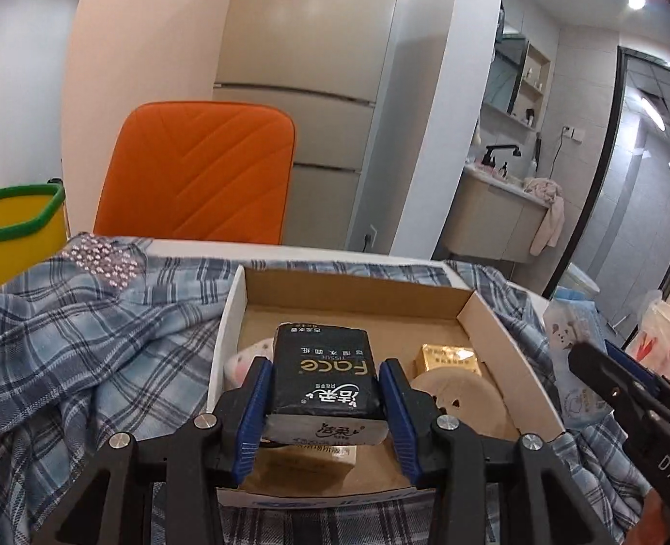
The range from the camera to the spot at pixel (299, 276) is 25.8 centimeters.
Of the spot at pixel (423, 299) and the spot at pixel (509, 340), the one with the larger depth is the spot at pixel (423, 299).
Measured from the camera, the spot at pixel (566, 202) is 146.3 centimeters away.
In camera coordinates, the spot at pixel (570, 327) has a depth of 12.6 centimeters.
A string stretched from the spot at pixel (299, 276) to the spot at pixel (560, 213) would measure 179.2 centimeters.
